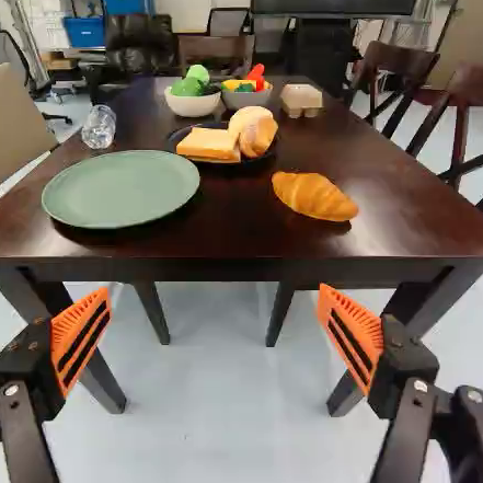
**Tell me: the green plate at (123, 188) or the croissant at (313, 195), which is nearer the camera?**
the croissant

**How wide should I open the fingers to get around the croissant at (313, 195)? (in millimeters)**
~65 mm

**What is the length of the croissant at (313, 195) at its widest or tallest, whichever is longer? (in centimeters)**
~12.8 cm

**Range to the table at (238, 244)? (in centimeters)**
~34.5 cm

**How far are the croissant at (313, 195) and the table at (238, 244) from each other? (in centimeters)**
~13.4 cm

